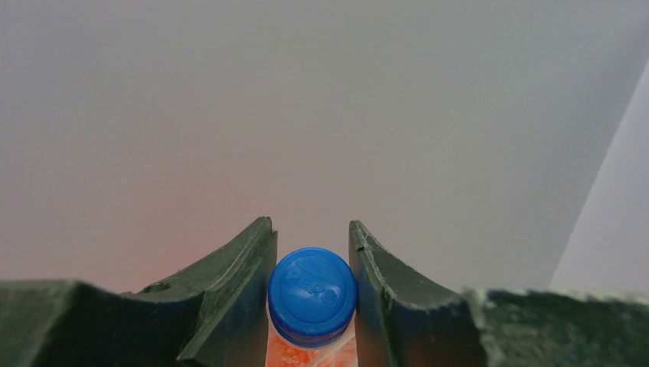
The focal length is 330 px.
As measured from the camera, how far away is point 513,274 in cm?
78.2

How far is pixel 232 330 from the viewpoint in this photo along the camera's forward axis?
0.251ft

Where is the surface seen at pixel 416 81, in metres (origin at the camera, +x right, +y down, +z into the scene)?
(0.157, -0.174, 0.570)

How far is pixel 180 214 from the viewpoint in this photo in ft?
1.742

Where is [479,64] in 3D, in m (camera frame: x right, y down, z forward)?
(0.274, -0.211, 0.591)

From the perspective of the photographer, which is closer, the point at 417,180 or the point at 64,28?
the point at 64,28

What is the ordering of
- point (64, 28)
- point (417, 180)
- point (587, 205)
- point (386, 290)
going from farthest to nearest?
point (587, 205)
point (417, 180)
point (64, 28)
point (386, 290)

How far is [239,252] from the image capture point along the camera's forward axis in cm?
10.0

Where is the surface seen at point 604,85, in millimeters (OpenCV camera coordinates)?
(573, -201, 680)

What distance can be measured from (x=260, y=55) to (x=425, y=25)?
27.4cm

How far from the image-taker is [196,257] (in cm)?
55.9

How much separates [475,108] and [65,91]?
2.118 feet

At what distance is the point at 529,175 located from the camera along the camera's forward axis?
0.702m

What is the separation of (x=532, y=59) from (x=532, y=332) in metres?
0.732

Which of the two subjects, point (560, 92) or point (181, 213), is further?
point (560, 92)

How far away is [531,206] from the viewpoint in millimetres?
730

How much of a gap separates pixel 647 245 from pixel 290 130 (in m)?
0.733

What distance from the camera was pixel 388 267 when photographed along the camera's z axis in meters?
0.090

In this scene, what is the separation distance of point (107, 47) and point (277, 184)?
0.300 meters

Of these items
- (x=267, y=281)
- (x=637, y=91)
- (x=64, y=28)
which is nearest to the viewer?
(x=267, y=281)

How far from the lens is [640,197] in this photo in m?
0.672

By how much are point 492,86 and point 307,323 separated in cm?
64.1

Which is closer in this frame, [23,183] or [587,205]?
[23,183]
